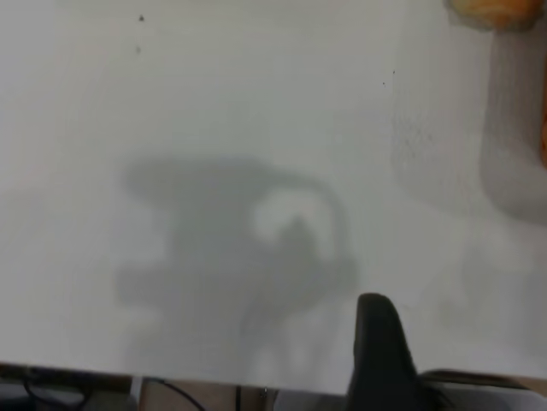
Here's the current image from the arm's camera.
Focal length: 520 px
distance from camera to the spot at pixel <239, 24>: 350mm
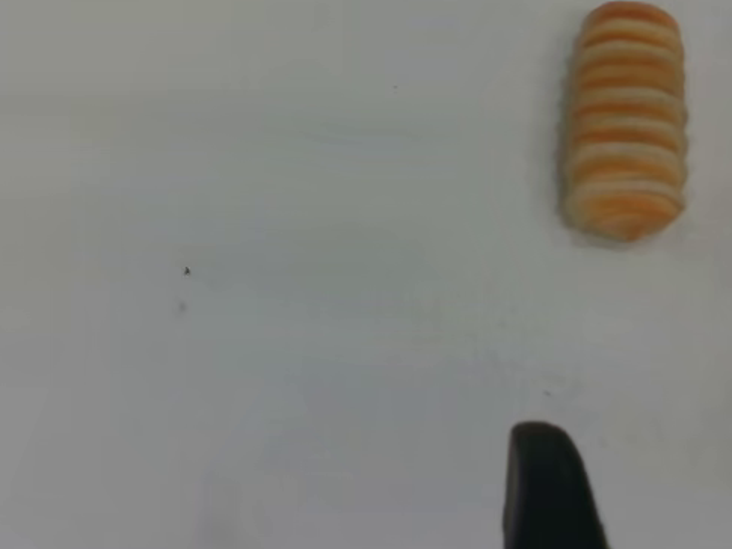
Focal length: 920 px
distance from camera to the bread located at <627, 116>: 488mm
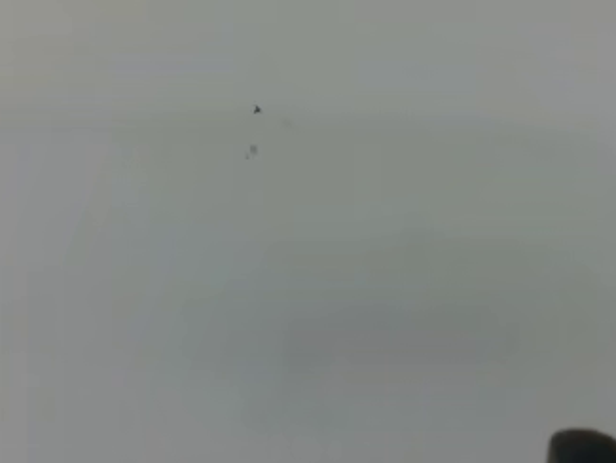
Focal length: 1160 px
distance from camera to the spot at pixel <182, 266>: 482mm
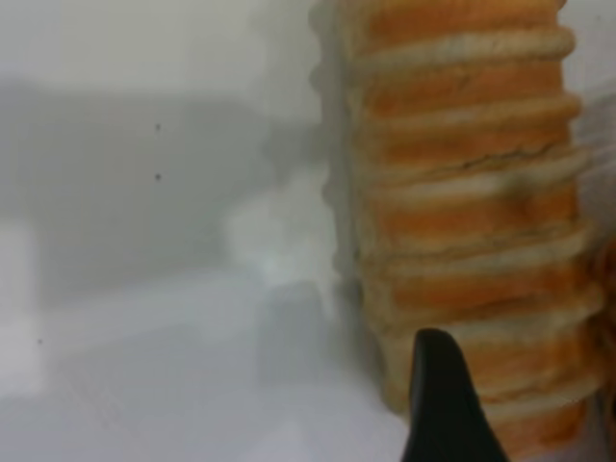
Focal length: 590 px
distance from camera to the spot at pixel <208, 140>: 154mm
